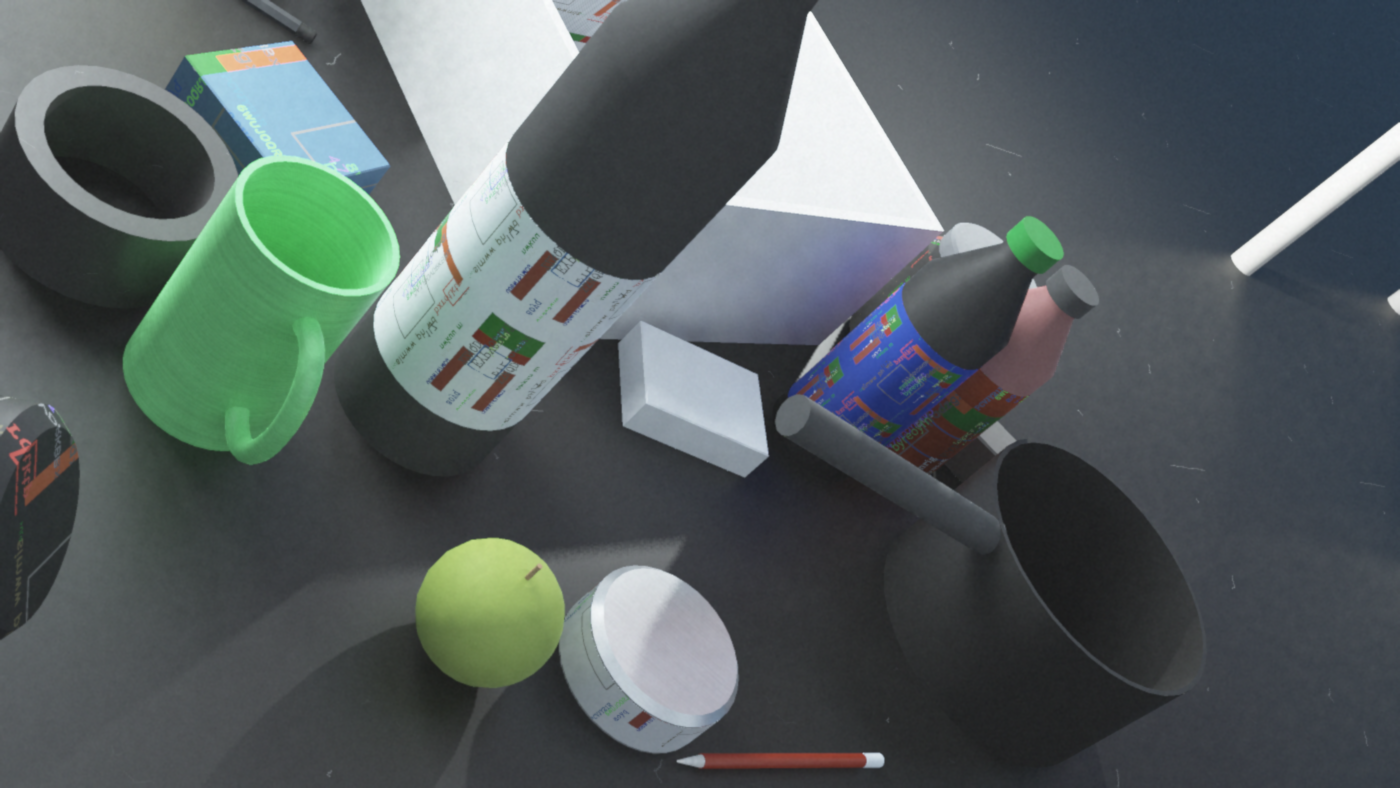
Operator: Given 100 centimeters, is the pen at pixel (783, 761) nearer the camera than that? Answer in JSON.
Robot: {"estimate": true}
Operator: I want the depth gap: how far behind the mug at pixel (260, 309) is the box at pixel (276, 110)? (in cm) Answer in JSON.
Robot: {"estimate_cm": 17.5}
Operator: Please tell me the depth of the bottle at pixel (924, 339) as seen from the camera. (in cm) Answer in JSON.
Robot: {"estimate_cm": 89.2}
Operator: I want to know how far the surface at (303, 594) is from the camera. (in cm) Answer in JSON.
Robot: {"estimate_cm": 67.7}
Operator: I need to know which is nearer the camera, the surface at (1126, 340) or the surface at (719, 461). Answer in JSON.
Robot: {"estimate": "surface at (719, 461)"}
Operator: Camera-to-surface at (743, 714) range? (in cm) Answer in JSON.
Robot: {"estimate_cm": 80.0}
